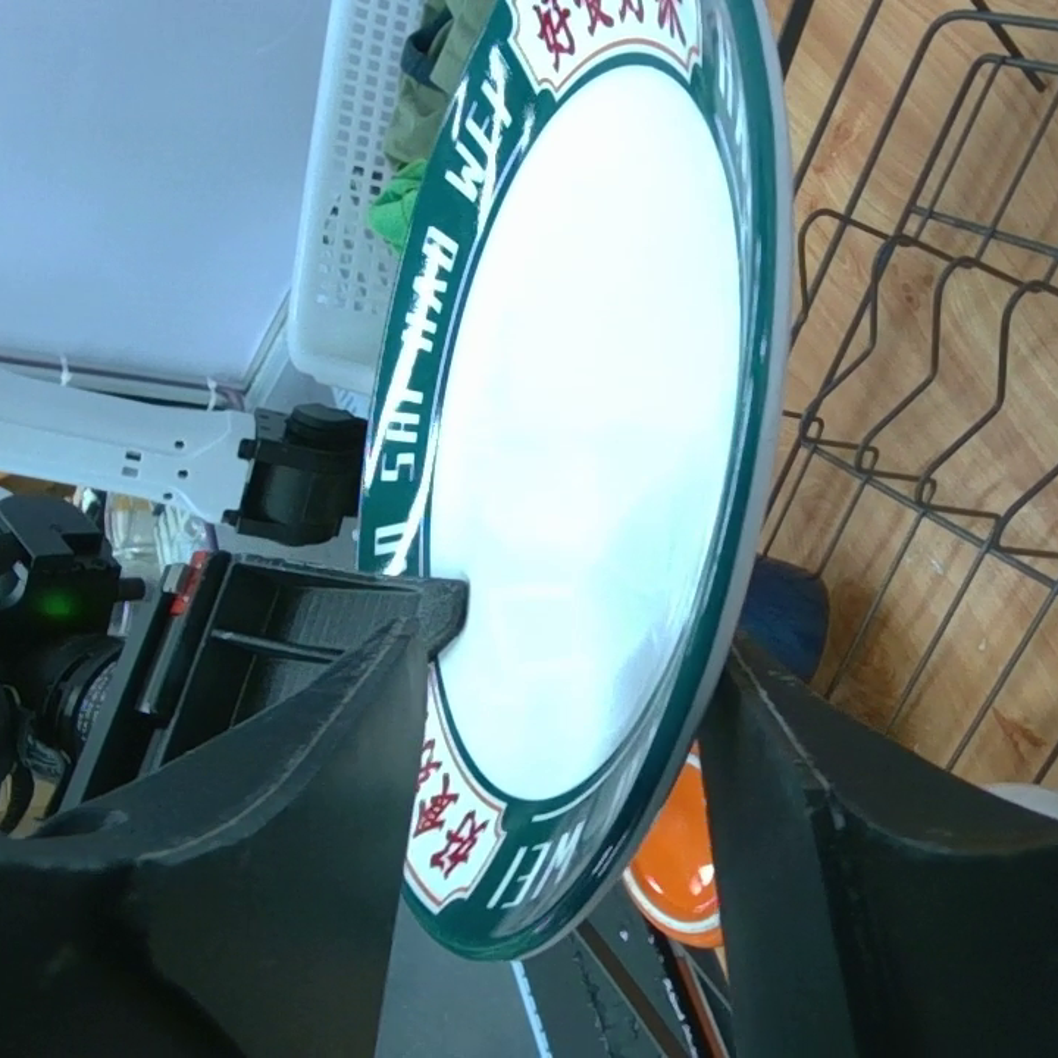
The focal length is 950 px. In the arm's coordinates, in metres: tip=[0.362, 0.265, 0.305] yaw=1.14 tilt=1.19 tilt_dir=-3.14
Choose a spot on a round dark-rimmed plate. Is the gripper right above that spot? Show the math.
Round dark-rimmed plate: pixel (588, 313)
Going straight down, the gripper lands at: (639, 634)
Error right in the picture ≈ -0.021 m
Error up in the picture ≈ 0.064 m
Picture right, in the arm's axes = (cos(yaw), sin(yaw)) = (cos(1.14), sin(1.14)) = (0.418, 0.909)
Picture up, in the arm's axes = (-sin(yaw), cos(yaw)) = (-0.909, 0.418)
Move = error right × picture right + error up × picture up = -0.021 × (0.418, 0.909) + 0.064 × (-0.909, 0.418) = (-0.067, 0.008) m
New position = tip + move = (0.362, 0.265) + (-0.067, 0.008) = (0.295, 0.273) m
Distance to move = √((-0.067)² + 0.008²) = 0.067 m
Lined up (within 0.02 m)? 0.067 ≥ 0.02, so no
